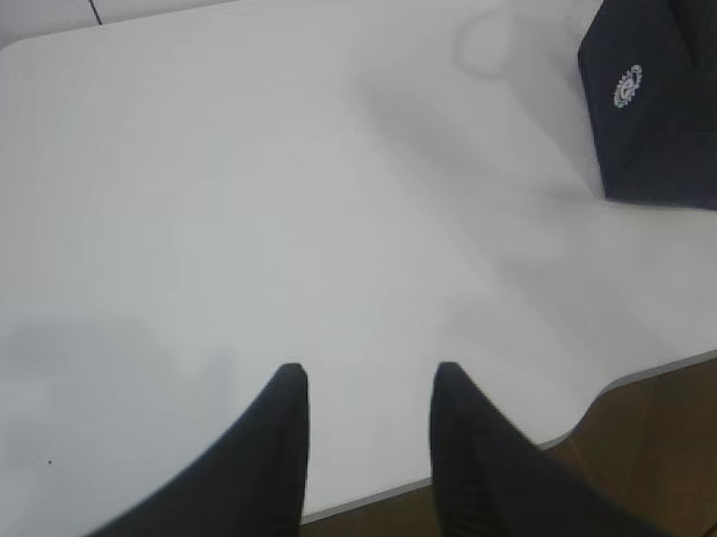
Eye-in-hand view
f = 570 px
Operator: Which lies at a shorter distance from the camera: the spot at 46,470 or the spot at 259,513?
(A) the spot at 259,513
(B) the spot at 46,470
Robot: (A) the spot at 259,513
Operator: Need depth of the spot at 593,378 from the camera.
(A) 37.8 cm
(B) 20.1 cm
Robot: (A) 37.8 cm
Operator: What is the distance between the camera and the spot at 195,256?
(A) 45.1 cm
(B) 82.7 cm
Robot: (A) 45.1 cm
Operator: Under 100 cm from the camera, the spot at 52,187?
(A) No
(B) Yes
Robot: (B) Yes
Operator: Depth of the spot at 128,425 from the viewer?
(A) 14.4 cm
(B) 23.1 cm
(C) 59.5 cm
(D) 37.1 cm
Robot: (D) 37.1 cm
